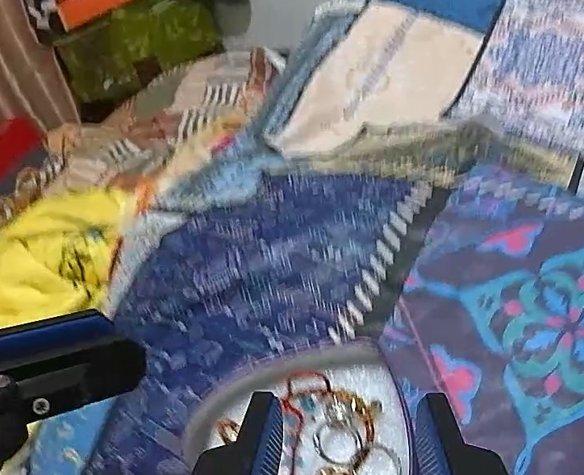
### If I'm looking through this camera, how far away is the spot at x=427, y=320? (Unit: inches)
About 9.9 inches.

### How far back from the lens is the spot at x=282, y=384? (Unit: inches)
About 8.6 inches.

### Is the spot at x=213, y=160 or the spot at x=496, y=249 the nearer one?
The spot at x=496, y=249.

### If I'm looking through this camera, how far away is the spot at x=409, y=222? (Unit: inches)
About 11.4 inches.

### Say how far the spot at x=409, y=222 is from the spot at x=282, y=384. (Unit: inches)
About 5.0 inches.

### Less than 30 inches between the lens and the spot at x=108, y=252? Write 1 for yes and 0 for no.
1

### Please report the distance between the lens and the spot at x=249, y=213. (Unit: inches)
About 13.8 inches.

